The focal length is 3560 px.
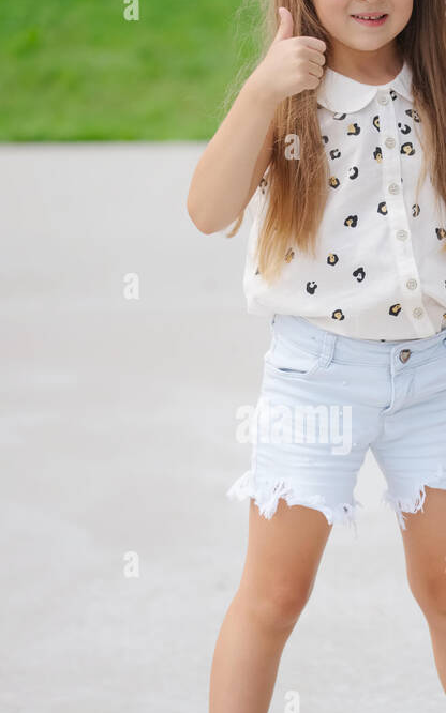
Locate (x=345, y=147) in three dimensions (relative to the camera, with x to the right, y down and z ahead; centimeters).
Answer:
(18, -30, 511)

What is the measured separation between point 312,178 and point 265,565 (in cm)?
57

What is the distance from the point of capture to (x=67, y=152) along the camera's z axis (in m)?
23.9

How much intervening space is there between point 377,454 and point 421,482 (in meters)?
0.13

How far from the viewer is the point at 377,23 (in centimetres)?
508

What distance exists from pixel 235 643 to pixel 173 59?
87.8 feet

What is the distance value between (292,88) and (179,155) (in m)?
18.5

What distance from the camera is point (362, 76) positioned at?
5233mm

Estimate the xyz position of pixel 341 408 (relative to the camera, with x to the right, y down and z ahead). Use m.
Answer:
(0.17, 0.07, 5.12)

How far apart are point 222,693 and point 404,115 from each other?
89 centimetres

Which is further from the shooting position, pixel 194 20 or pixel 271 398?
pixel 194 20

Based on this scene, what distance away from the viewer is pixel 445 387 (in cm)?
522

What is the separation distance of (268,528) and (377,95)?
65 cm

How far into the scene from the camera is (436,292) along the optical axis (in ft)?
16.7

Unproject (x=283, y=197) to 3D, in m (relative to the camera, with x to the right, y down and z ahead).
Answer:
(0.09, -0.23, 5.10)

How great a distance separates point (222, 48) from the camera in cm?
3199

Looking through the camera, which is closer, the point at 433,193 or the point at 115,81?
the point at 433,193

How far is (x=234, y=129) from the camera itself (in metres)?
4.91

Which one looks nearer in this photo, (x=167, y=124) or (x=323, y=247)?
(x=323, y=247)

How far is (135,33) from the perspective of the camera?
3277 cm

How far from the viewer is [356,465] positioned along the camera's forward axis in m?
5.19
